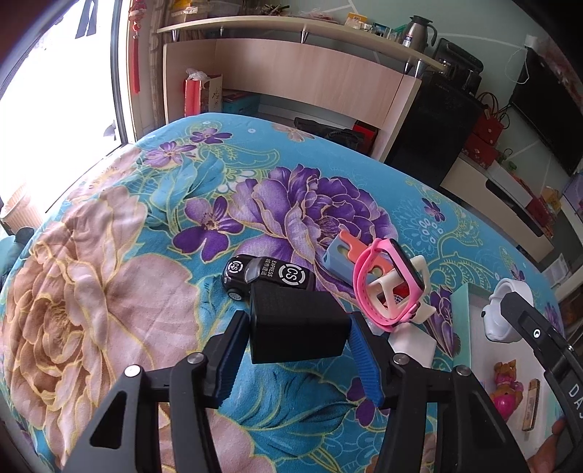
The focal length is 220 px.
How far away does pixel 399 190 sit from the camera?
1.002 ft

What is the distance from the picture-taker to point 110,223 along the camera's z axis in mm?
167

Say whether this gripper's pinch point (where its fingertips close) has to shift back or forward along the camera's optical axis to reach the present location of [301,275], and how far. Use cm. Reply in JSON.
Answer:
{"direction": "forward", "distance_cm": 3.1}

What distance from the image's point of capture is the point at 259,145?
12.01 inches

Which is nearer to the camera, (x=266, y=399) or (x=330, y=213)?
(x=266, y=399)

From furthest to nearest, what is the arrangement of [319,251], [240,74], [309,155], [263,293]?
[240,74]
[309,155]
[319,251]
[263,293]

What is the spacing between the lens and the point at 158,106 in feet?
3.047

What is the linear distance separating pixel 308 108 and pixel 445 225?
4.718ft

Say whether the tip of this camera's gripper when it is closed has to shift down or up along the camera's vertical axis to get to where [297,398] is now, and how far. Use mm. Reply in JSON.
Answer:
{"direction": "down", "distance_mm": 63}

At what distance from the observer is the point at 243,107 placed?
1.240m

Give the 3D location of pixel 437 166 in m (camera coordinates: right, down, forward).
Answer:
(0.798, -0.508, 1.007)

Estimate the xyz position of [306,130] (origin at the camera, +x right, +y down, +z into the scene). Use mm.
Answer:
(60, -686, 1075)

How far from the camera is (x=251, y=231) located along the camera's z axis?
0.208 m

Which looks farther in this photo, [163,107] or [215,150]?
[163,107]

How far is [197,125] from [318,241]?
1.019 feet

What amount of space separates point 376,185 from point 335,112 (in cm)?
131.3

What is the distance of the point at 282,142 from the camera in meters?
0.321

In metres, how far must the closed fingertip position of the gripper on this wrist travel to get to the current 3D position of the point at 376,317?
0.067

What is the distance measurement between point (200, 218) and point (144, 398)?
0.177m

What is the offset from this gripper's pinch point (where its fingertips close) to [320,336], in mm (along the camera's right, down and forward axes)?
(12, 5, -23)

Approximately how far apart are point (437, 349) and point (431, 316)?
0.036 metres

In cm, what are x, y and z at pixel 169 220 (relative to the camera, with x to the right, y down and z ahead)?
(-12.2, -3.5, 19.0)

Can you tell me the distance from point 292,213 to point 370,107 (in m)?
1.251

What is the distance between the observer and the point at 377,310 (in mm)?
159

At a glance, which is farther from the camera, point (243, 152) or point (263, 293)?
point (243, 152)

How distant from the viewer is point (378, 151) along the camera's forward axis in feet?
3.166

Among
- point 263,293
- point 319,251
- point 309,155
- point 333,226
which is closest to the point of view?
point 263,293
